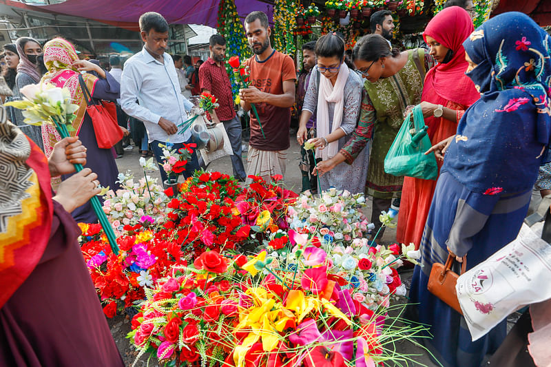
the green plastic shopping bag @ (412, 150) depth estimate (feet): 5.5
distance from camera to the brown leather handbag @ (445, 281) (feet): 4.4
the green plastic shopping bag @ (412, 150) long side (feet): 1.1
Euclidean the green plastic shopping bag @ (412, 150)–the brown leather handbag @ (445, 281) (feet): 2.1
